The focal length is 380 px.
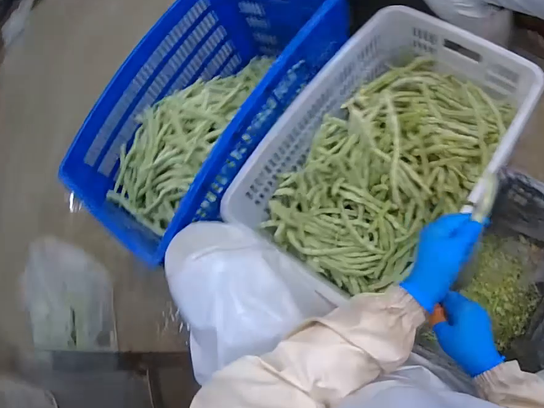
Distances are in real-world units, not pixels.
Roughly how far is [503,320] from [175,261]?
62.7cm

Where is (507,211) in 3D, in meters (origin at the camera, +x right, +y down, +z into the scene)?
(0.477, 0.015, 0.666)

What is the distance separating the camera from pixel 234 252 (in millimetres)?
546

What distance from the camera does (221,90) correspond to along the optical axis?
0.981 m

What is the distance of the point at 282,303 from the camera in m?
0.504

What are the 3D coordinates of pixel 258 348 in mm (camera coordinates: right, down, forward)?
(-28, 182, 470)

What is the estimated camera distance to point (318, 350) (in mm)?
359

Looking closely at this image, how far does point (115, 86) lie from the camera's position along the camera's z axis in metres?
0.850

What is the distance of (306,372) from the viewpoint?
34.3 cm

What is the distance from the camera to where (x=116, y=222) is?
2.946 ft

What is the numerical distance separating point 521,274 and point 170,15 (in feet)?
3.429

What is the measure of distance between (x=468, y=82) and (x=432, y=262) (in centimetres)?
49.1

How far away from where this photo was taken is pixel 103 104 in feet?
2.757

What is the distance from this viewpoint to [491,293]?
658mm

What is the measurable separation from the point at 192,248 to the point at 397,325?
0.300 meters

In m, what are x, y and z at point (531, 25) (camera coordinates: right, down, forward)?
(0.573, -0.447, 0.672)
